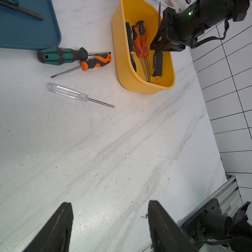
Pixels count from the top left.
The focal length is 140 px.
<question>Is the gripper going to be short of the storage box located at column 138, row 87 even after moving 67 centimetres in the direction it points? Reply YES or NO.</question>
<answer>NO</answer>
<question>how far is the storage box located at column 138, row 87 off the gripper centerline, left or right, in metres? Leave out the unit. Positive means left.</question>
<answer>-0.077</answer>
